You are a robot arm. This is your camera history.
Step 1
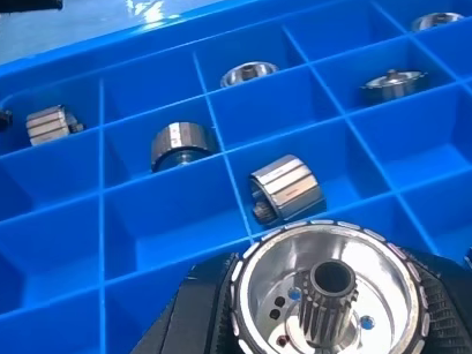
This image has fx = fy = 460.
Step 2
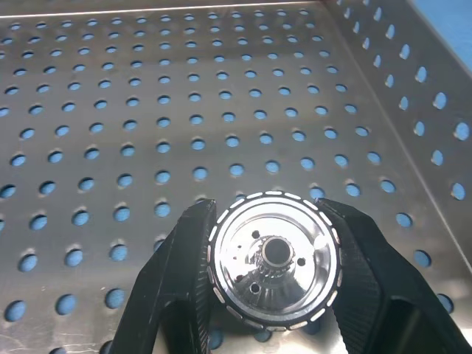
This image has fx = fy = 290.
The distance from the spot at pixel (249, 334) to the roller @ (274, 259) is 3.7 centimetres.
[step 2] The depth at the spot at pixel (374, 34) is 15.9 centimetres.
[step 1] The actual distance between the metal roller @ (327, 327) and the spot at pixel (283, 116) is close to 18.3 centimetres.
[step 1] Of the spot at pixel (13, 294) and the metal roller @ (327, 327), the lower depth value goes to the metal roller @ (327, 327).
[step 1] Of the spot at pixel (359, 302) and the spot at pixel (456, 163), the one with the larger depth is the spot at pixel (456, 163).
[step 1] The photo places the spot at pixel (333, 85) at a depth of 24.1 centimetres.
